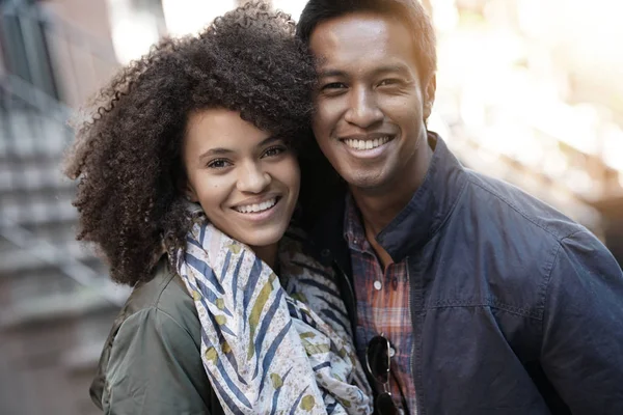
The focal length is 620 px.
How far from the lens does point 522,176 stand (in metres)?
7.09

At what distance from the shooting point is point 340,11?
231 centimetres

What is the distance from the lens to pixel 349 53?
2.25 metres

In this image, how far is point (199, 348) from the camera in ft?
6.83

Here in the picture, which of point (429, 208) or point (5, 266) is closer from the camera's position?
point (429, 208)

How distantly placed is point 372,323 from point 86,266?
12.3ft

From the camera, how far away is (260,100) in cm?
219

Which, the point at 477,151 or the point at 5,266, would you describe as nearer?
the point at 5,266

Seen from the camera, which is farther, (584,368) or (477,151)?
(477,151)

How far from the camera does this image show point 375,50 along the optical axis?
2.25 m

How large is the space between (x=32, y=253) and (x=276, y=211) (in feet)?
11.8

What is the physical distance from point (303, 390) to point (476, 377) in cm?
60

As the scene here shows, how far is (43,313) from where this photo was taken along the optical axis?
16.0 feet

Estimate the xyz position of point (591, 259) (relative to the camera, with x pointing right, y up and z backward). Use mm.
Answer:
(998, -187, -2203)

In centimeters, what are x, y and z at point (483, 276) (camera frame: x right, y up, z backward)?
(61, -24, -218)

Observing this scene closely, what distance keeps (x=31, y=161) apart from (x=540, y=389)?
5.17 m

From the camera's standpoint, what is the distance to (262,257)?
2.51 metres

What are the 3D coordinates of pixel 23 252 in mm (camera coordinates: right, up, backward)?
(-2420, -379, -5188)

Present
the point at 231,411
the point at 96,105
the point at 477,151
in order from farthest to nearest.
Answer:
1. the point at 477,151
2. the point at 96,105
3. the point at 231,411

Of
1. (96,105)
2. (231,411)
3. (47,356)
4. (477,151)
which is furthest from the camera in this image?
(477,151)

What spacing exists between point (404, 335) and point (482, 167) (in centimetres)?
508

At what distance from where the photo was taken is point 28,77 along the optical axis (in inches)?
271

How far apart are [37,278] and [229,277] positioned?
359 centimetres
